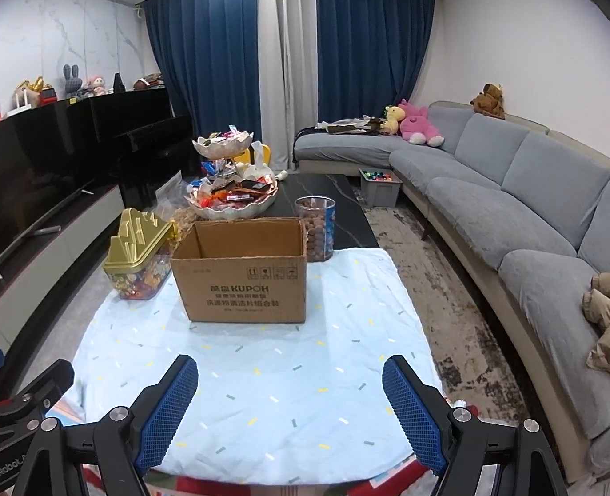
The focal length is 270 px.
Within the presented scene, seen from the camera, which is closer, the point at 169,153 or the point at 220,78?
the point at 169,153

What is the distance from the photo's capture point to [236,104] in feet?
8.094

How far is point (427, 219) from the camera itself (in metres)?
1.499

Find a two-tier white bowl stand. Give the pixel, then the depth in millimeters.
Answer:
(231, 197), 759 millimeters

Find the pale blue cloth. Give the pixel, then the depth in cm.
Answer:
[264, 375], 40.8 cm

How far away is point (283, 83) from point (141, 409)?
289.1 centimetres

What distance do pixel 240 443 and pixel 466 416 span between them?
348 millimetres

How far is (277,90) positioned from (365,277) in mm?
2478

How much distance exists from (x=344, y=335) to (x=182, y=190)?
2.338ft

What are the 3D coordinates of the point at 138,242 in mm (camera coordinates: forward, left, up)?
(547, 380, 22)

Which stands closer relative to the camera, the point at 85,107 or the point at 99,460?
the point at 99,460

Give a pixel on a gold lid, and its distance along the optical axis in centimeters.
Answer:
(137, 259), 52.2 centimeters

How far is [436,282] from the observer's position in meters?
1.241

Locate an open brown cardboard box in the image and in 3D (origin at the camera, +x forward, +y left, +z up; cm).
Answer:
(244, 273), at (44.0, 9.8, -4.0)

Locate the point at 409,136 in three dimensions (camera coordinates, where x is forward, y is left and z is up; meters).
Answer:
(2.212, -0.939, 1.021)

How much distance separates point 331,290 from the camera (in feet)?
1.928

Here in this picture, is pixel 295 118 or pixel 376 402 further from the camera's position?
pixel 295 118

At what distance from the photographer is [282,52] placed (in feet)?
7.342

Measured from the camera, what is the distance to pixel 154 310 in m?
0.532

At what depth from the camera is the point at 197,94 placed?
2.393 m

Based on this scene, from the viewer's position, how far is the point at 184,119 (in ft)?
7.795

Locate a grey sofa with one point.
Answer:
[531,224]
